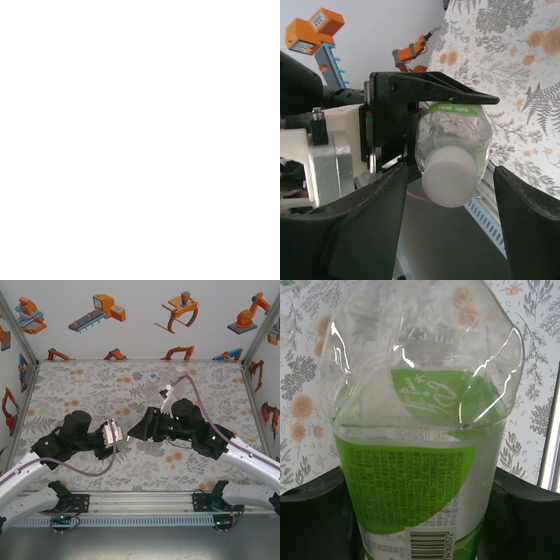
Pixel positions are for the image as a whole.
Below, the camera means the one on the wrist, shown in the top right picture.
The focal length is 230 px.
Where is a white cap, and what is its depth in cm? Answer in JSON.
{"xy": [447, 178], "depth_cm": 12.7}
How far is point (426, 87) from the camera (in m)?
0.20
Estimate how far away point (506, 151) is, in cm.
45.7
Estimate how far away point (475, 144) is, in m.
0.15
